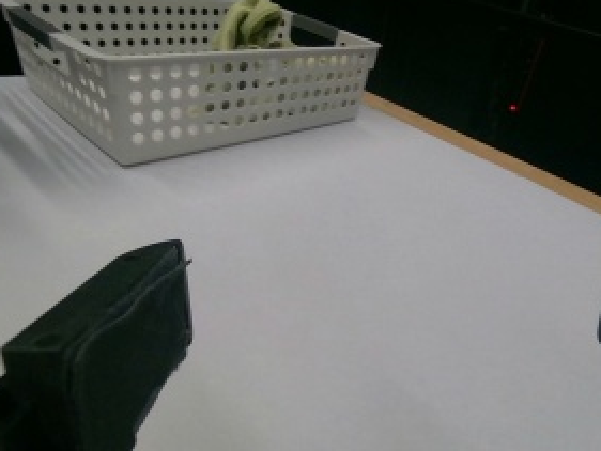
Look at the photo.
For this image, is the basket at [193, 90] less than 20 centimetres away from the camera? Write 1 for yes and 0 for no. 0
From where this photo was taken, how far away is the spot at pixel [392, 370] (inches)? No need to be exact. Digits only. 9
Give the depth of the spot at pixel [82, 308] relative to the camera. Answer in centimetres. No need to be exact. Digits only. 7
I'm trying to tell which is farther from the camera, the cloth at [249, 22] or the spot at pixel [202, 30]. spot at pixel [202, 30]
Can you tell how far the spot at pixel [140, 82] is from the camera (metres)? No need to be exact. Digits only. 0.33
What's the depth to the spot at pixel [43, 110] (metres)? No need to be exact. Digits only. 0.43
